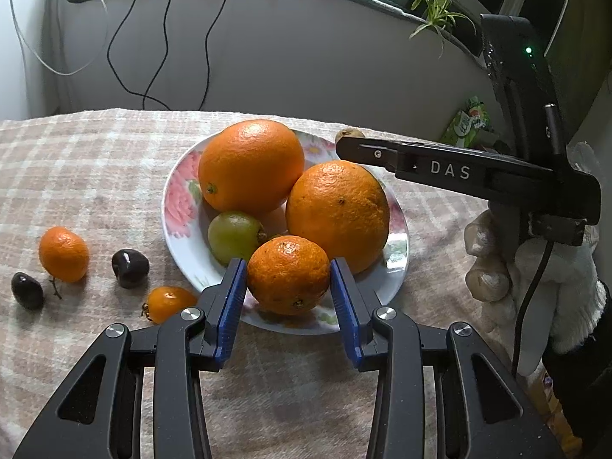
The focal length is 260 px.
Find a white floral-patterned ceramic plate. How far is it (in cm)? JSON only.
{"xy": [186, 214], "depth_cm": 15.7}
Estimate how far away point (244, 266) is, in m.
0.113
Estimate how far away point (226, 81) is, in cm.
52.2
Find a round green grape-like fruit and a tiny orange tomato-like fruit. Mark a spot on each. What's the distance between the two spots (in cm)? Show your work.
Round green grape-like fruit: pixel (235, 233), depth: about 14.0 cm
Tiny orange tomato-like fruit: pixel (165, 300), depth: about 12.1 cm
Gap across the image: about 5.1 cm
Depth gap = 14.0 - 12.1 = 1.9 cm
Distance = sqrt(gap across the image^2 + depth gap^2) = sqrt(5.1^2 + 1.9^2) = 5.4 cm
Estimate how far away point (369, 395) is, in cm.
12.2
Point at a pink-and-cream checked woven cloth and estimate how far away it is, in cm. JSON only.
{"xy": [287, 402], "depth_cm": 11.2}
